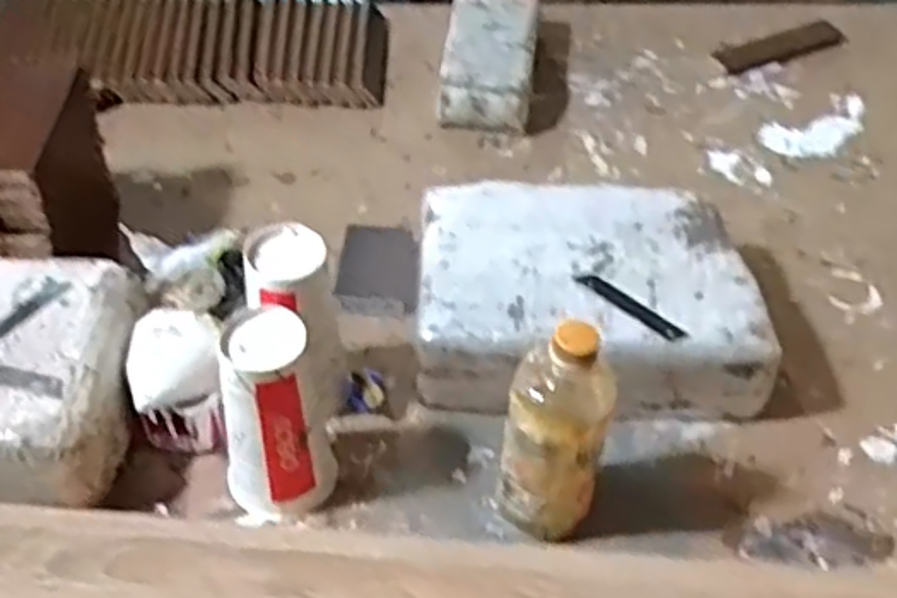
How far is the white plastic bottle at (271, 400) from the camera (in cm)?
72.7
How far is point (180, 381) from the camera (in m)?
0.76
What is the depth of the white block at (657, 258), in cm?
83.7
